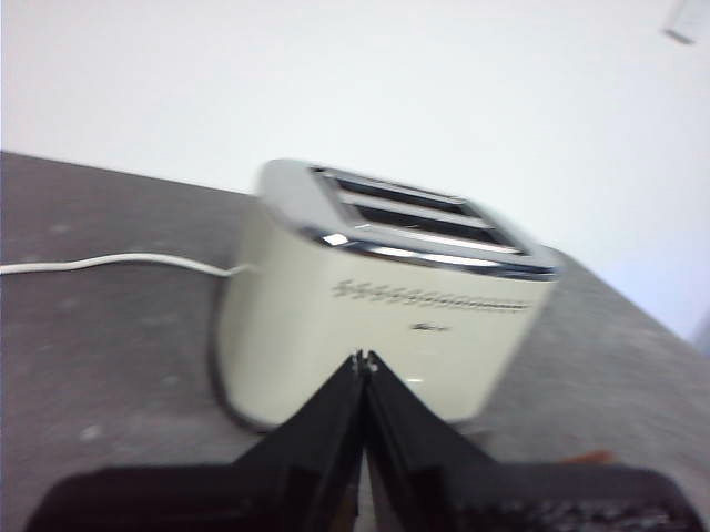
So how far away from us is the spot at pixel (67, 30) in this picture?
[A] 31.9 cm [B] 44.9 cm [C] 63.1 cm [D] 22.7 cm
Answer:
C
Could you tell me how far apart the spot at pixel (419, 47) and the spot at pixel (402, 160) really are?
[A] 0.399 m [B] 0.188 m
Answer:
B
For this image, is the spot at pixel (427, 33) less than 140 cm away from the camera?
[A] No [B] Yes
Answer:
B
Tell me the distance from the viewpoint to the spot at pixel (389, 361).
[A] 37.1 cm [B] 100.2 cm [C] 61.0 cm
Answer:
A
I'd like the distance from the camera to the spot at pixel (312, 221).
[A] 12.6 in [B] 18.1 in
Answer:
A
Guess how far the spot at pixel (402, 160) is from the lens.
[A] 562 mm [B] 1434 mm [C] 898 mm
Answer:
C
